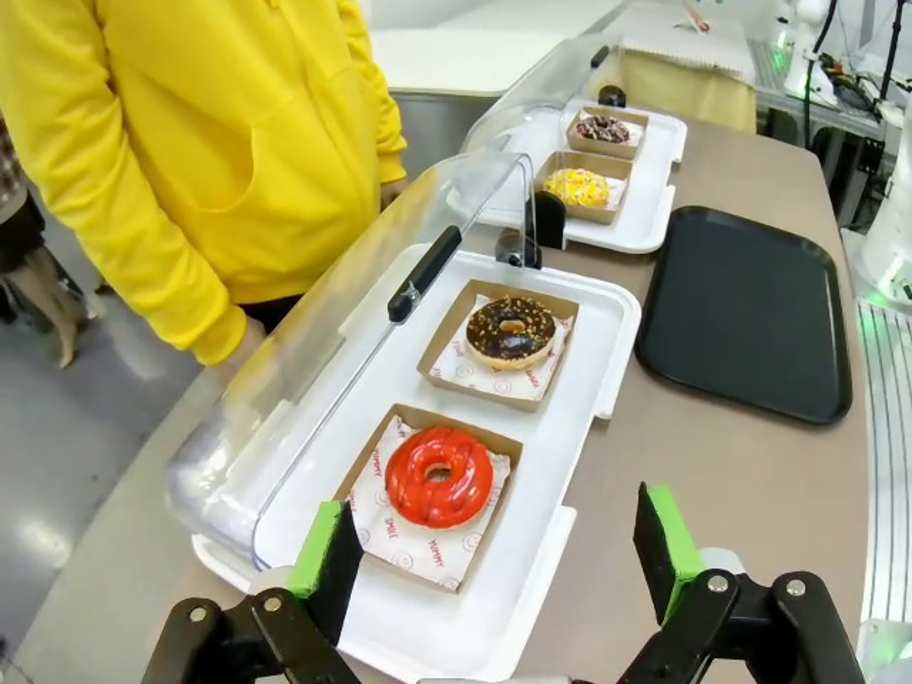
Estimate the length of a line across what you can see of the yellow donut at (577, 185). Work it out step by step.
Real size ≈ 9.1 cm
Edges: (544, 183), (607, 190)
Apparent size = √((607 - 544)² + (190 - 183)²) = 63 px
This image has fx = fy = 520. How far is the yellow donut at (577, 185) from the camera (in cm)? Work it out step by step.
Distance from the camera = focal length · real size / apparent size = 520 · 9.1 / 63 = 75.1 cm
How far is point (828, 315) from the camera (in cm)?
54.9
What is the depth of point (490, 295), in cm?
59.0
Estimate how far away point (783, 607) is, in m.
0.08
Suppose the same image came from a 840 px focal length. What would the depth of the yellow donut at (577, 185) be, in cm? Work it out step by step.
Distance from the camera = focal length · real size / apparent size = 840 · 9.1 / 63 = 121.3 cm
